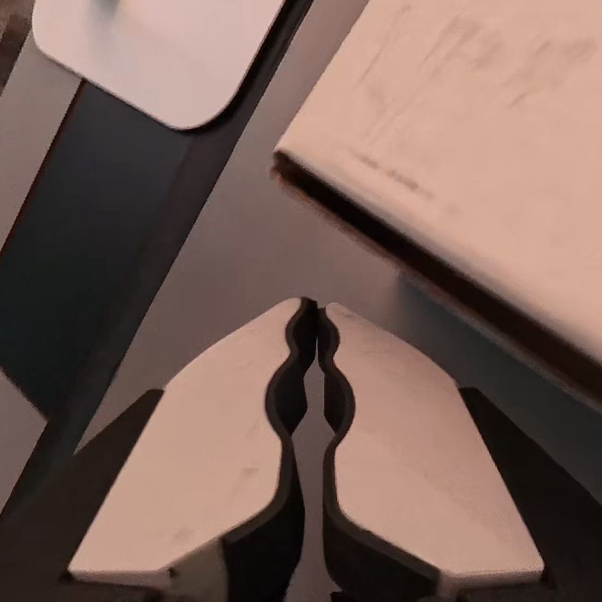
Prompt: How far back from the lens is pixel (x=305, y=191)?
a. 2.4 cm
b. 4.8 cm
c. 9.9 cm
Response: c

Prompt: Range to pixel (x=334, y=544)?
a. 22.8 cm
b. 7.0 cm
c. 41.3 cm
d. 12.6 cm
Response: b

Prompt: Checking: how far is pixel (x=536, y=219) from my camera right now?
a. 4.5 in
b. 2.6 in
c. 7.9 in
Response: b

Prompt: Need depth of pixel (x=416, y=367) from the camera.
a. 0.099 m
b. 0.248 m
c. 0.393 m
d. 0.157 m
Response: a

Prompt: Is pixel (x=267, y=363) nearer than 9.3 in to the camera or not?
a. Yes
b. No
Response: a

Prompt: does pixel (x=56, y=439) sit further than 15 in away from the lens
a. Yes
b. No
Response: b

